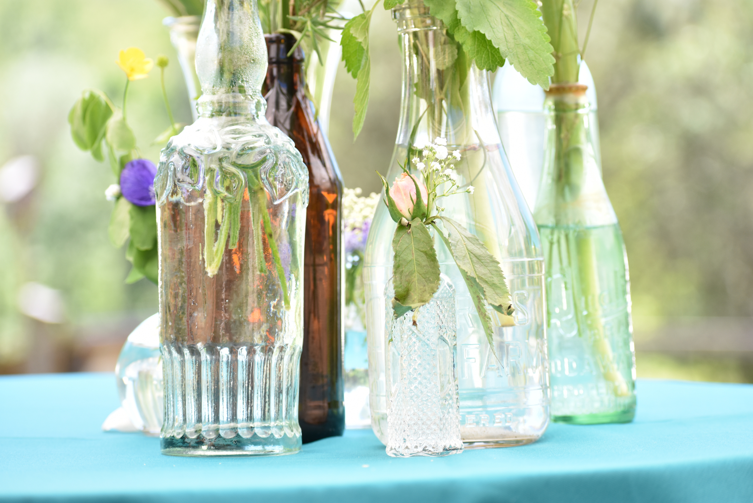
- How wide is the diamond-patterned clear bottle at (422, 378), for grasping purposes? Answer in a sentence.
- A grasp on the diamond-patterned clear bottle at (422, 378) requires a jaw opening of about 3.5 centimetres.
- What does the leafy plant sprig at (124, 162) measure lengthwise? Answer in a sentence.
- Physically, the leafy plant sprig at (124, 162) is about 13.8 centimetres in length.
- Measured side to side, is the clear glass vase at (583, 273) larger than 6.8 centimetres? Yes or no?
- No.
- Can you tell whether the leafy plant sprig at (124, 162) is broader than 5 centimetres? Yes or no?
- Yes.
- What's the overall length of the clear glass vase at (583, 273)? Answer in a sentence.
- Based on the photo, the length of the clear glass vase at (583, 273) is estimated at 20.2 centimetres.
